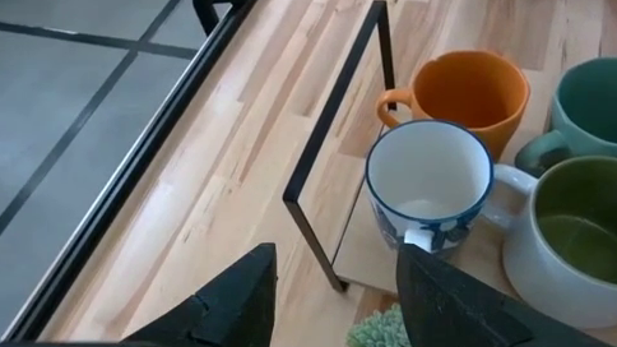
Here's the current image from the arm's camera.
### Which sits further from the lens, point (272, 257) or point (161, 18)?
point (161, 18)

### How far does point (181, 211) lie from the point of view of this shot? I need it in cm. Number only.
49.4

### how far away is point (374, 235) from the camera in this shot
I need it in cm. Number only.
38.0

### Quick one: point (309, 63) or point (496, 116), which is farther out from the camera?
point (309, 63)

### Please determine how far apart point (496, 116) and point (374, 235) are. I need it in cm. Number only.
15.1

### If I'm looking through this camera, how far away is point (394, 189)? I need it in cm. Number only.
29.2

